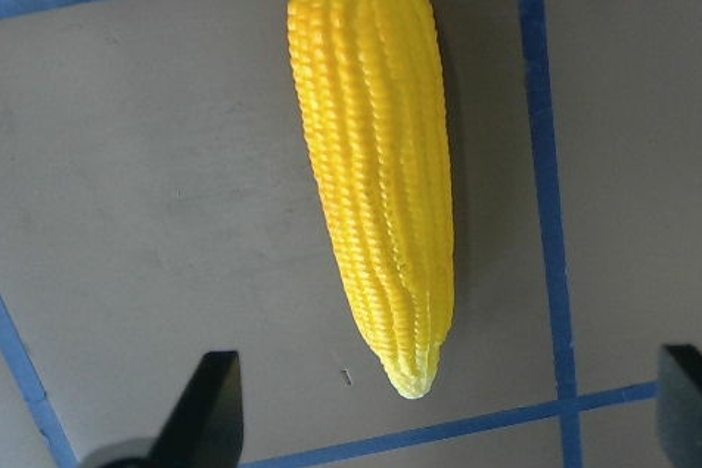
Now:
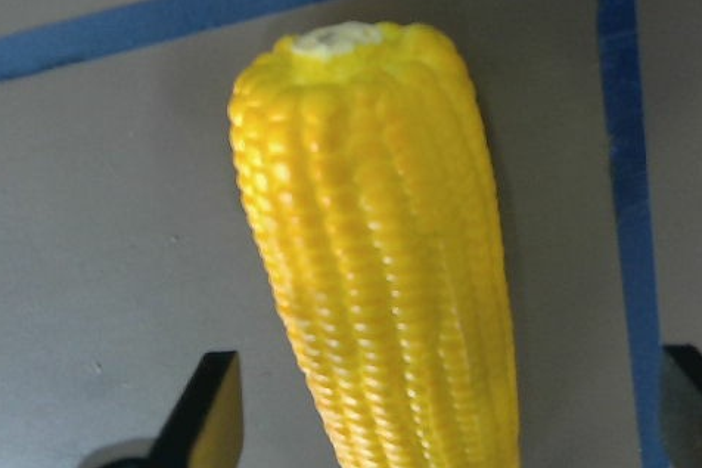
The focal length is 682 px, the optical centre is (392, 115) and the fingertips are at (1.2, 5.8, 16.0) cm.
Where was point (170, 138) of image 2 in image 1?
[244, 35]
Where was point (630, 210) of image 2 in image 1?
[539, 113]
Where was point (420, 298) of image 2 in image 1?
[390, 120]
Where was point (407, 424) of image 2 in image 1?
[379, 207]
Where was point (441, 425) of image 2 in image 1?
[399, 211]
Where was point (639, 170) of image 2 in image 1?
[545, 85]
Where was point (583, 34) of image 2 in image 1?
out of view
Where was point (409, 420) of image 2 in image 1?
[380, 204]
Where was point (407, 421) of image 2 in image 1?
[379, 205]
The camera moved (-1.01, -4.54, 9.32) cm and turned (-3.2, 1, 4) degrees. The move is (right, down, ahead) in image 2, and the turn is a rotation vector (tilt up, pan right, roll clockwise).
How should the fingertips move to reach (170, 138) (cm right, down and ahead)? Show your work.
Same point in image 1: (244, 35)
Lens distortion: small
With the camera's turn undone = (244, 35) rotated by (3.2, -1, -4) degrees = (224, 7)
Disparity in y = 7 - 138 = -131 px
Pixels from centre = 7 - 115 = -108 px
Depth = (focal length * move down - pixels from centre * move ahead) / disparity = (682 * (-4.54) - (-108) * 9.32) / (-131) = (-3096.28 - (-1006.56)) / (-131) = -2089.72 / (-131) = 16.0 cm
Right of the camera = (x - centre x) * depth / focal length = (170 - 392) * 16.0 / 682 = -5.2 cm
Down from the camera = (y - centre y) * depth / focal length = (138 - 115) * 16.0 / 682 = 0.5 cm
Offset = (right, down, depth) - fingertips = (-5.2, 0.5, 16.0) - (1.2, 5.8, 16.0) = (-6.4, -5.3, 0.0) cm
Would closing now pinch that exact spot? no
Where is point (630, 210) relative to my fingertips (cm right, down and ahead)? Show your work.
Same point in image 1: (539, 113)
Lens distortion: small
With the camera's turn undone = (539, 113) rotated by (3.2, -1, -4) degrees = (525, 65)
Disparity in y = 65 - 210 = -145 px
Pixels from centre = 65 - 115 = -50 px
Depth = (focal length * move down - pixels from centre * move ahead) / disparity = (682 * (-4.54) - (-50) * 9.32) / (-145) = (-3096.28 - (-466)) / (-145) = -2630.28 / (-145) = 18.1 cm
Right of the camera = (x - centre x) * depth / focal length = (630 - 392) * 18.1 / 682 = 6.3 cm
Down from the camera = (y - centre y) * depth / focal length = (210 - 115) * 18.1 / 682 = 2.5 cm
Offset = (right, down, depth) - fingertips = (6.3, 2.5, 18.1) - (1.2, 5.8, 16.0) = (5.1, -3.3, 2.1) cm
Would closing now pinch that exact spot? no
